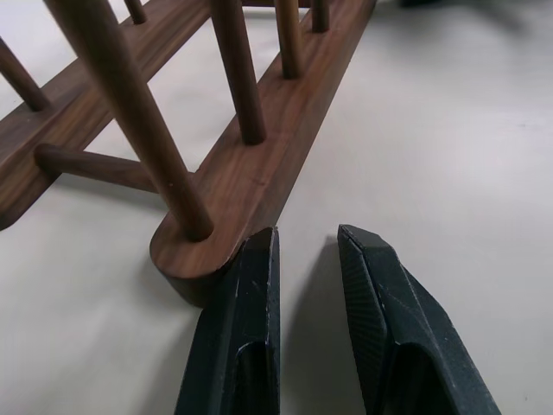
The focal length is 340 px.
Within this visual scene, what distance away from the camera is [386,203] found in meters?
0.11

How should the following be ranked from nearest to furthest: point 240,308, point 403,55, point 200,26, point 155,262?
point 240,308, point 155,262, point 403,55, point 200,26

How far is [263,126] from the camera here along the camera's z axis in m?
0.11

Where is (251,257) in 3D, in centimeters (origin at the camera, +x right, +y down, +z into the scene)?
(-0.6, 1.2, 8.2)

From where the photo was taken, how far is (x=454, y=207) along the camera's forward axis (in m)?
0.11

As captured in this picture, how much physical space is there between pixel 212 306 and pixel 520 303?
79mm

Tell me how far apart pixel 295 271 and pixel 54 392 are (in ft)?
0.23

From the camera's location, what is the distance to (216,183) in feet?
0.33

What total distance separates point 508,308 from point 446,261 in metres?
0.02

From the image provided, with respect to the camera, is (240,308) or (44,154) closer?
(240,308)

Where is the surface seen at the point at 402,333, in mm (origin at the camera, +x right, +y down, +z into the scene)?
(22, 22, 61)

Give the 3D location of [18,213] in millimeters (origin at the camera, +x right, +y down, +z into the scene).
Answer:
(-99, 2, 131)

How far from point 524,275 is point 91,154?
5.77 inches

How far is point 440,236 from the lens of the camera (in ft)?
0.34

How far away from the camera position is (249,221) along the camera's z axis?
0.09 meters

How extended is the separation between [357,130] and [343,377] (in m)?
0.09

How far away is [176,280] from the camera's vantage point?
86 millimetres

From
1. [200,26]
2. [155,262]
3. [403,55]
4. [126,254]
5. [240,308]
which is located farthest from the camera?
[200,26]

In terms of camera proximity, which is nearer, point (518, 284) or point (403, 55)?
point (518, 284)

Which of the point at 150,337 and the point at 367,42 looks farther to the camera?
the point at 367,42

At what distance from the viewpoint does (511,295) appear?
0.294ft

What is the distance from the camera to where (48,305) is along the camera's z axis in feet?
0.34

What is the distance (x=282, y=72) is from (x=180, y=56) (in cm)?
9.2
